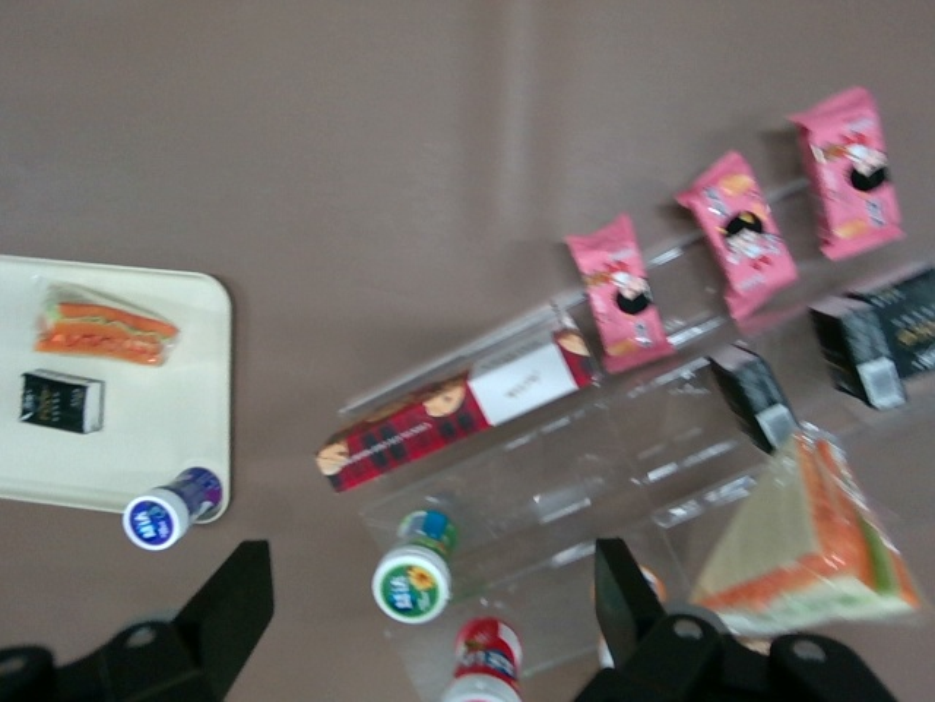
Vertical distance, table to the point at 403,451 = 0.111 meters
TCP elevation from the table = 0.400 meters
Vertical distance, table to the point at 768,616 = 0.203 meters
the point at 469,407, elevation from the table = 0.112 meters
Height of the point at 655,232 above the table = 0.000 meters
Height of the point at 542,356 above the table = 0.112 meters
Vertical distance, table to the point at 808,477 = 0.190 meters
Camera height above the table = 0.543 meters
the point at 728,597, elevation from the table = 0.189 meters
